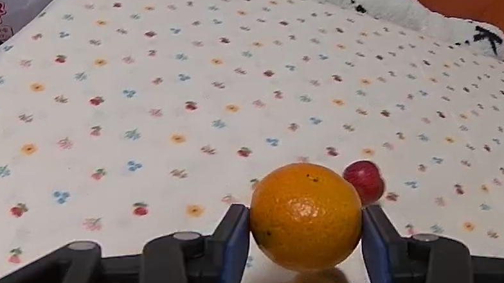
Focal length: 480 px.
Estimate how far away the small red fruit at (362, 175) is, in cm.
25.7
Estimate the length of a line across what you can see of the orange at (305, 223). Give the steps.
Actual size ≈ 3.5 cm
Endpoints: (305, 163), (305, 270)
Apparent size = 270 - 163 = 107 px
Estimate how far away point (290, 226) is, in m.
0.14
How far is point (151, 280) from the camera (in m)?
0.08
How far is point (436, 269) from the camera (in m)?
0.09
